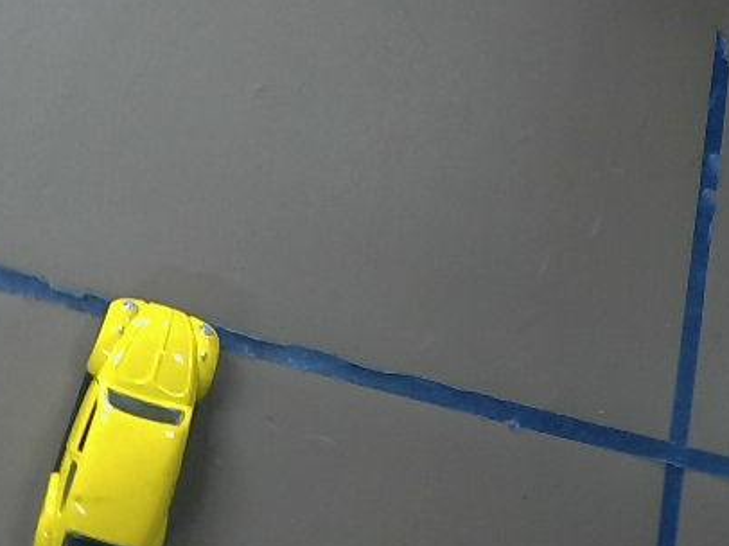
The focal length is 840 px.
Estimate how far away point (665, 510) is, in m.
0.38
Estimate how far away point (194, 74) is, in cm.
36.4
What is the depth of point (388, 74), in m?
0.39
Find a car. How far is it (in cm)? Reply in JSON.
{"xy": [101, 532], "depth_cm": 29.3}
